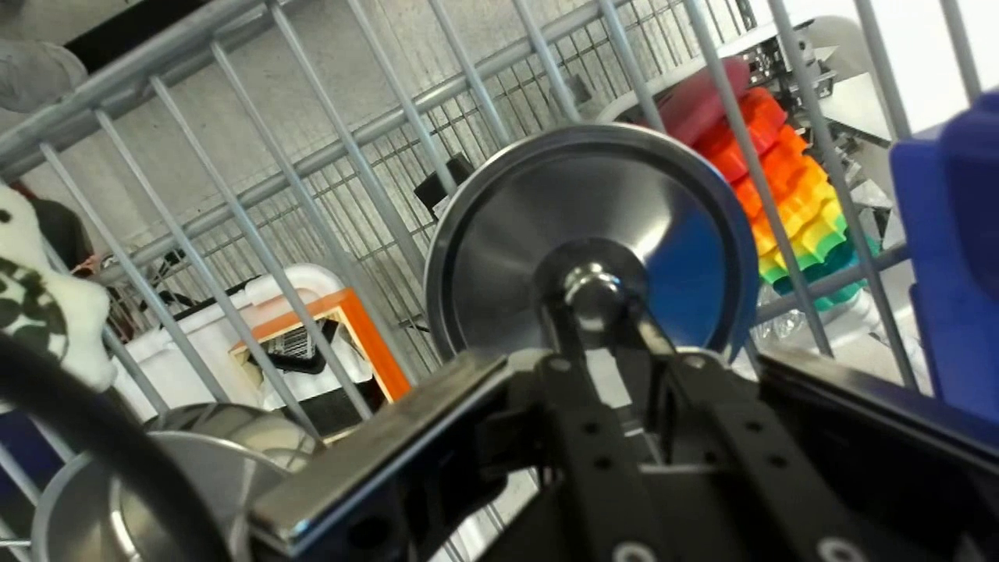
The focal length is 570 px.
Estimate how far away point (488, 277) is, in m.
0.186
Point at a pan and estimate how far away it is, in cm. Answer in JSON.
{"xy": [85, 499], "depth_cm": 18.4}
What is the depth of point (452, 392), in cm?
11.3
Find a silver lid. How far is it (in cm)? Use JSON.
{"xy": [515, 227], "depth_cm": 18.0}
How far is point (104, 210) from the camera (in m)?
0.913
